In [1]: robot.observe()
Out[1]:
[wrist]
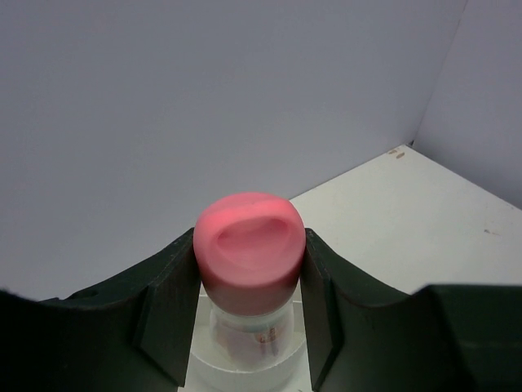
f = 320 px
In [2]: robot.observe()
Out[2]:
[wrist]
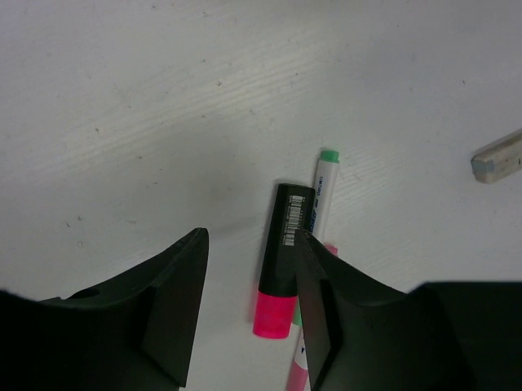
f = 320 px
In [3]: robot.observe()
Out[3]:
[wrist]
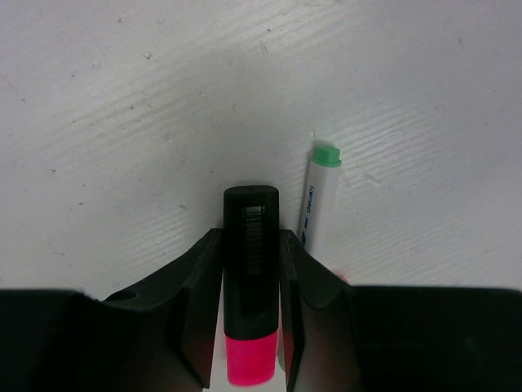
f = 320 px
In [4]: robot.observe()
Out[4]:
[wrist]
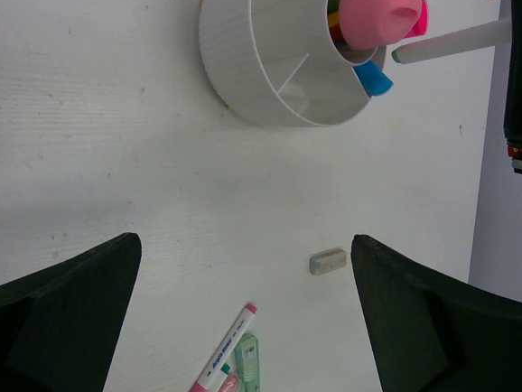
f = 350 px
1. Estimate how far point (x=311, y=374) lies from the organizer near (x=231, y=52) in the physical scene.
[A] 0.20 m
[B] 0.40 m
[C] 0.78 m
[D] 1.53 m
[B] 0.40 m
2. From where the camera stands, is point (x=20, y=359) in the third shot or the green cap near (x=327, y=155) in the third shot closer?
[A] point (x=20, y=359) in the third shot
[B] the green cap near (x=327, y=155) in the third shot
[A] point (x=20, y=359) in the third shot
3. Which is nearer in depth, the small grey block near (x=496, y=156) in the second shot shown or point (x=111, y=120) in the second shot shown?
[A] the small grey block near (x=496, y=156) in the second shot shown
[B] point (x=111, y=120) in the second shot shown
[B] point (x=111, y=120) in the second shot shown
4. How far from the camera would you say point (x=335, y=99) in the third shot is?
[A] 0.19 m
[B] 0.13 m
[B] 0.13 m
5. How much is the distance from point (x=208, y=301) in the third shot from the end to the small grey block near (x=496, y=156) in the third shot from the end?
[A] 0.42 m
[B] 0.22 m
[B] 0.22 m
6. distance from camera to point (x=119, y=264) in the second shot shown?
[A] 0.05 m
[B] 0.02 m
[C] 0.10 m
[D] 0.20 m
[D] 0.20 m
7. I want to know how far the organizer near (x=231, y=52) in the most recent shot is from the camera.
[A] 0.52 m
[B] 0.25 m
[B] 0.25 m
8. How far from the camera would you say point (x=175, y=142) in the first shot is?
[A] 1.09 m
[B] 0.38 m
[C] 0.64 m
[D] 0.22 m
[B] 0.38 m
